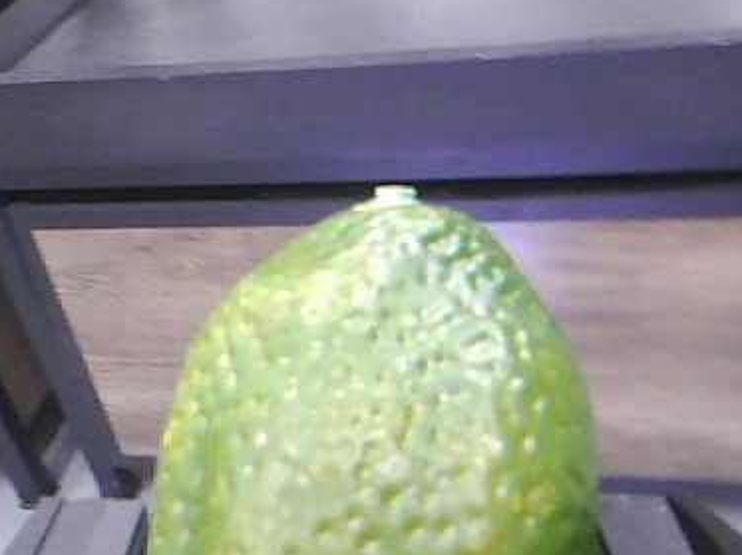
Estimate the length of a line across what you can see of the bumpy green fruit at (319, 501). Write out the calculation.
Real span ≈ 5.0 cm
Endpoints: (154, 501), (593, 501)
Apparent span = 593 − 154 = 439 px
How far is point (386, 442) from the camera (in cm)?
10.1
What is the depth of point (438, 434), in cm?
10.2
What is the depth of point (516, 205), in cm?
102.3
